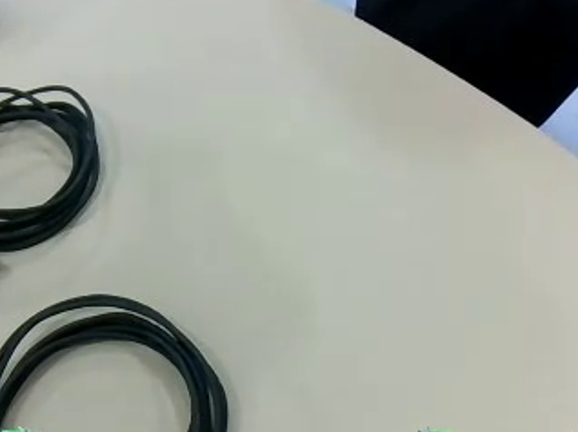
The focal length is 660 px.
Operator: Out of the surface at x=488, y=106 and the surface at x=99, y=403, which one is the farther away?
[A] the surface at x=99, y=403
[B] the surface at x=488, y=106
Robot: [B]
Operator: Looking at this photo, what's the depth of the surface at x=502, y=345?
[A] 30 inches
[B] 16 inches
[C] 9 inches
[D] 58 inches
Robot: [B]
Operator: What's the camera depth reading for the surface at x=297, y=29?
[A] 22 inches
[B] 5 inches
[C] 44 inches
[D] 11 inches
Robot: [A]
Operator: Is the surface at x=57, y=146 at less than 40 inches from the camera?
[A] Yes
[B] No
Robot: [A]
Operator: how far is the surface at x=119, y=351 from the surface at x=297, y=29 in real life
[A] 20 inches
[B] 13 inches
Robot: [B]
